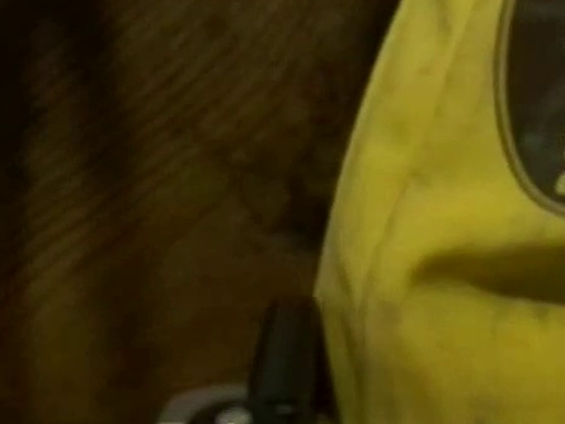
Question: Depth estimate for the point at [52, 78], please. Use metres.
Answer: ~0.178 m

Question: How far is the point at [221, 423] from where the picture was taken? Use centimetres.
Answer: ~11.6 cm

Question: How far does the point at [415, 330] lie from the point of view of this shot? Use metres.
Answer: ~0.143 m

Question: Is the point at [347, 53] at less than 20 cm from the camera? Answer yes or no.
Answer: yes

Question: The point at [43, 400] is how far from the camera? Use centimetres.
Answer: ~18.5 cm

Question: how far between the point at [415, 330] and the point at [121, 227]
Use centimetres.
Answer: ~6.5 cm

